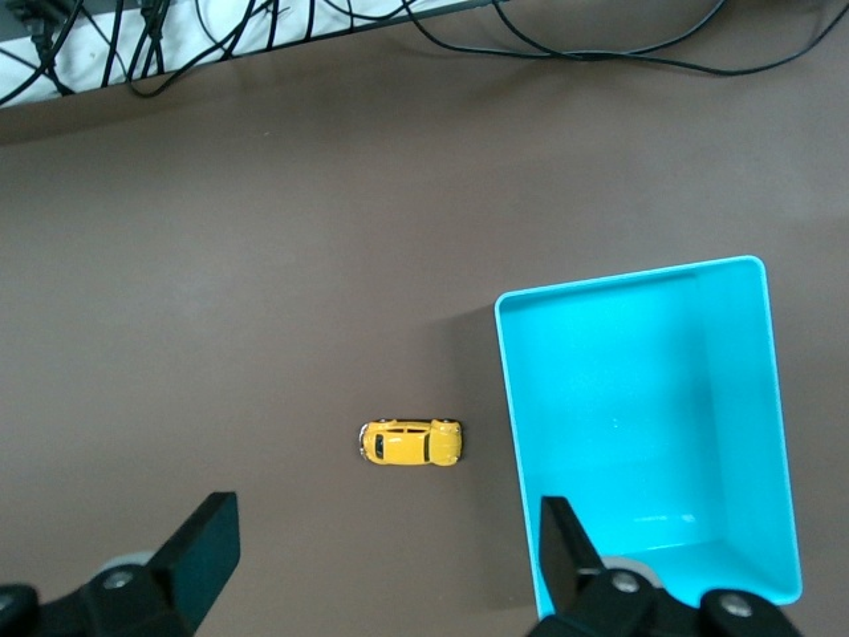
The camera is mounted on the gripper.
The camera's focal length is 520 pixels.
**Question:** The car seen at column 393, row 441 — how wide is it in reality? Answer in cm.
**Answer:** 4.7 cm or so.

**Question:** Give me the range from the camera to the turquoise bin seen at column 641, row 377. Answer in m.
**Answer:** 0.555 m from the camera.

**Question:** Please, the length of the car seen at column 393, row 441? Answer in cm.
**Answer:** 10.8 cm, roughly.

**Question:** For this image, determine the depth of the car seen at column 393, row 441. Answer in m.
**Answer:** About 0.537 m from the camera.

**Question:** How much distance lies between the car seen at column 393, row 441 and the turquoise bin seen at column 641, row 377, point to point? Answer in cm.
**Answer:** Estimated: 27.6 cm.

